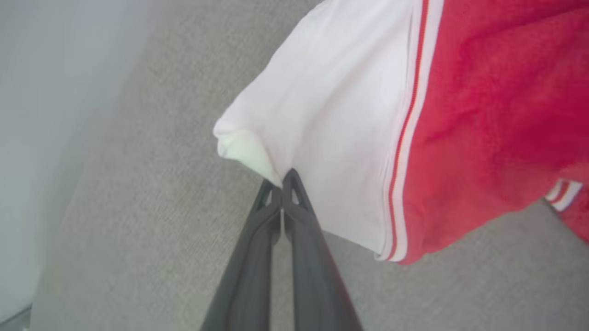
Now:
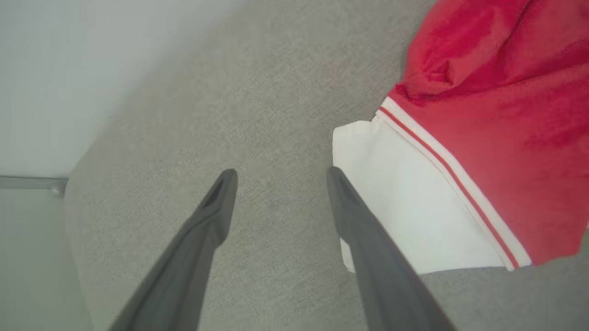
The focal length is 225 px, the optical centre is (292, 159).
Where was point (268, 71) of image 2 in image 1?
[205, 168]
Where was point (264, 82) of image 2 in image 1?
[204, 184]
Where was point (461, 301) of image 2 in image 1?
out of view
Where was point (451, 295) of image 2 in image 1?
out of view
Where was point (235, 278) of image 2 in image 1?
out of view
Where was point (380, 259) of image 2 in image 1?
on the gripper
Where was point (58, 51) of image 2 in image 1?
out of view
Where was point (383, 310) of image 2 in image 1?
on the gripper
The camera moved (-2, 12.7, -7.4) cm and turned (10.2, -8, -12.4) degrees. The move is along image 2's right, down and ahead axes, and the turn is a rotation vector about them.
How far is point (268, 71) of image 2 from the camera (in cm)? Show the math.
Same point in image 1: (205, 168)
Lens distortion: small
Corrected for the turn = (205, 168) rotated by (-10.2, 8, 12.4) degrees = (234, 192)
Shift in y = 192 - 71 = 121 px
Pixels from centre = 192 - 159 = 33 px
Depth = (focal length * move down - pixels from centre * move ahead) / shift = (225 * 12.7 - 33 * (-7.4)) / 121 = (2857.5 - (-244.2)) / 121 = 3101.7 / 121 = 25.6 cm
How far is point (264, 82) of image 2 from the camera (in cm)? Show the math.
Same point in image 1: (204, 184)
Lens distortion: small
Corrected for the turn = (204, 184) rotated by (-10.2, 8, 12.4) degrees = (229, 207)
Shift in y = 207 - 82 = 125 px
Pixels from centre = 207 - 159 = 48 px
Depth = (focal length * move down - pixels from centre * move ahead) / shift = (225 * 12.7 - 48 * (-7.4)) / 125 = (2857.5 - (-355.2)) / 125 = 3212.7 / 125 = 25.7 cm
